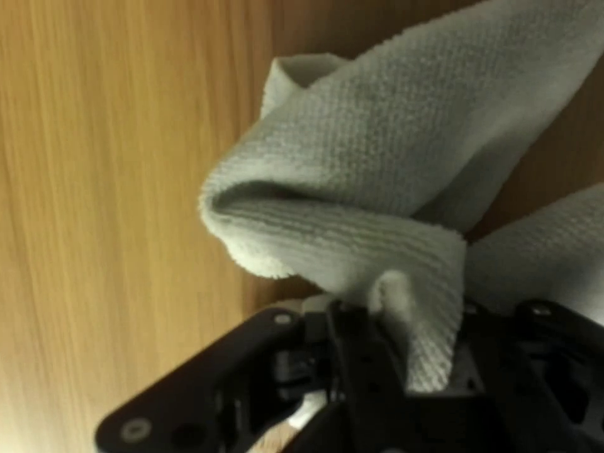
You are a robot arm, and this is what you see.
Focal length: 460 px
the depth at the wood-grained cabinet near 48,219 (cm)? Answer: Around 19.0 centimeters
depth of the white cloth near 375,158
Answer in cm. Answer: Around 12.1 centimeters
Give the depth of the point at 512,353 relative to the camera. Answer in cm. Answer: Around 10.2 centimeters
